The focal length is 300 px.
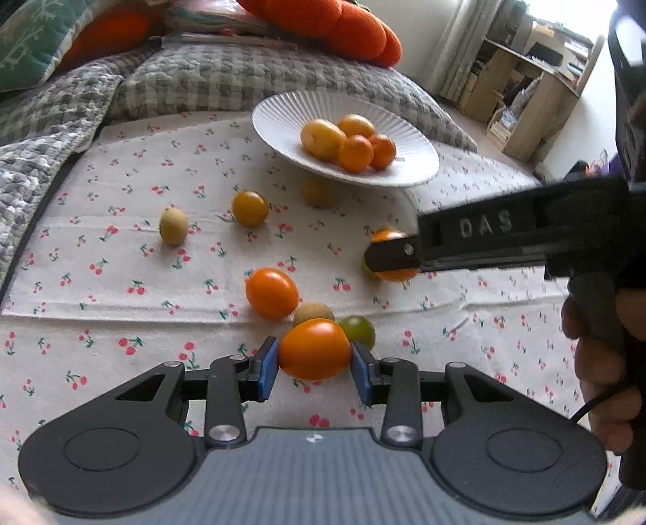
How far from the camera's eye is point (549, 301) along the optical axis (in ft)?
0.91

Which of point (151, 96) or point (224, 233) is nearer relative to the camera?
point (224, 233)

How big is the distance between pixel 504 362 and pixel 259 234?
234mm

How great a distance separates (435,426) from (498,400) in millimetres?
122

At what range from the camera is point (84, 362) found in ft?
0.48

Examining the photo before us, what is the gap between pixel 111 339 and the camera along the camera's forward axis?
16.1 centimetres

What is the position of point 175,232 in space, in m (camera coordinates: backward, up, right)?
(-0.207, 0.033, -0.103)

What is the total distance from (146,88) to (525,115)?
2053 millimetres

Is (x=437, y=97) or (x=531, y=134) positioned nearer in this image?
(x=531, y=134)

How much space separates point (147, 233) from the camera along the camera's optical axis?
0.713 ft

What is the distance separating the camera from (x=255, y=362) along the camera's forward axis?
0.11m

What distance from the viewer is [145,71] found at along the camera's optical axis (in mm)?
294

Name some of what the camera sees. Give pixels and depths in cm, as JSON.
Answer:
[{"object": "white ribbed plate", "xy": [283, 105], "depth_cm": 32.0}, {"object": "oval orange fruit", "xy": [315, 351], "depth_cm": 13.5}, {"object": "cherry-print cloth", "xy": [121, 283], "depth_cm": 18.6}]

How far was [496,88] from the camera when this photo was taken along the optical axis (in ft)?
5.58

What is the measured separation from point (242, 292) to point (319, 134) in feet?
0.59

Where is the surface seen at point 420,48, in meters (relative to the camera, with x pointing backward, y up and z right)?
(-1.752, 1.792, 0.841)

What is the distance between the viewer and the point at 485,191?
0.39 metres

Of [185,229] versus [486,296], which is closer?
[185,229]
